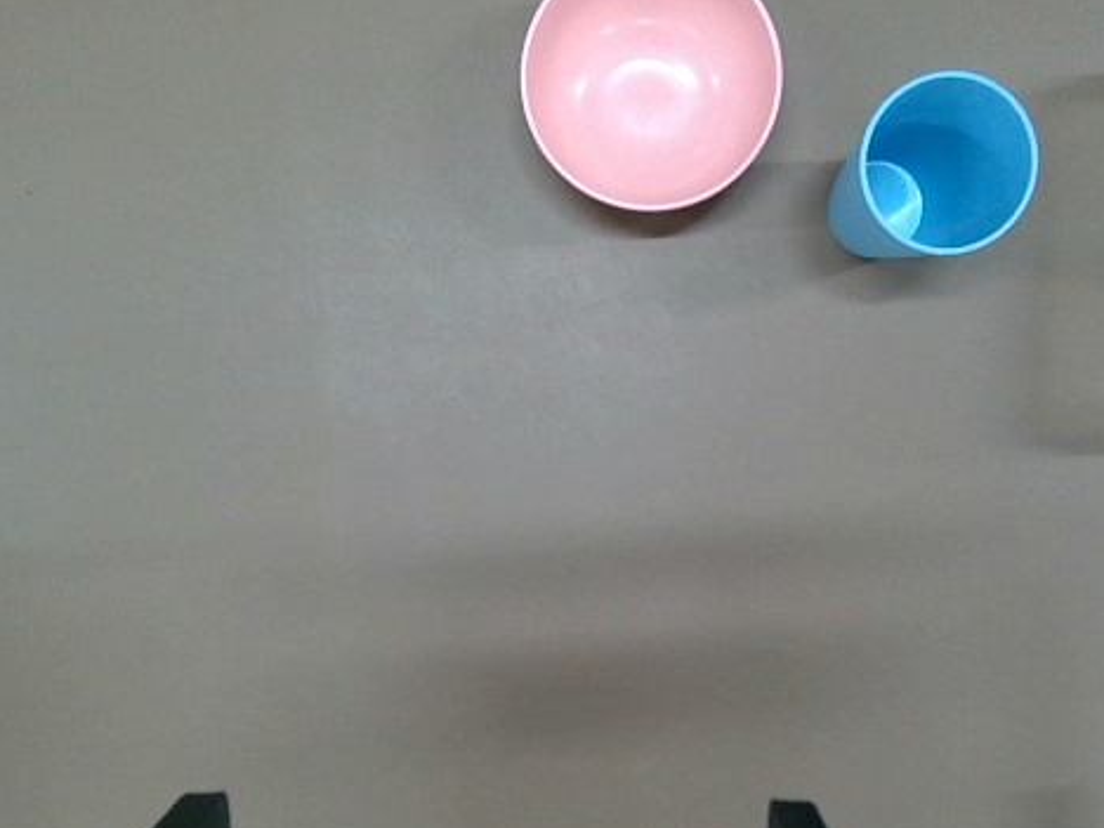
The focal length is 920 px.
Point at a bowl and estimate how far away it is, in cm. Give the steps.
Position in the image: (652, 53)
Edges: (522, 76), (782, 76)
Apparent size = 782 - 522 = 260 px
Physical size ~ 13.6 cm
Distance from the camera = focal length * physical size / apparent size = 920 * 13.6 / 260 = 48.1 cm
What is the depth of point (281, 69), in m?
0.522
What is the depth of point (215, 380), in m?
0.539
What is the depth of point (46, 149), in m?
0.527
